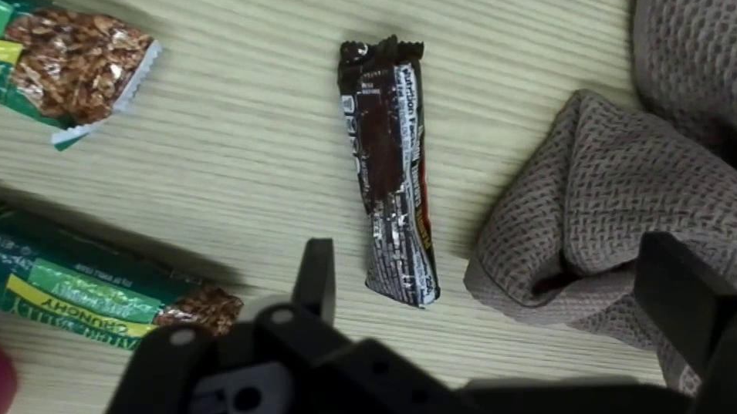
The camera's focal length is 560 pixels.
How much distance lies between the crumpled brown towel located at <661, 185> and the dark-wrapped candy bar located at <390, 169>, point to point, in mm? Number only. 106
Compare the depth of the crumpled brown towel located at <661, 185> and the point at <192, 296>; which is closer to the camera? crumpled brown towel located at <661, 185>
Let me know whether the dark-wrapped candy bar located at <390, 169> is farther from the camera than 400 millimetres. no
Please determine how far apart the point at <595, 220> and the point at <17, 63> are. Use mm. Number only. 231
Estimate depth: the point at <2, 390>. Use mm. Number only. 272
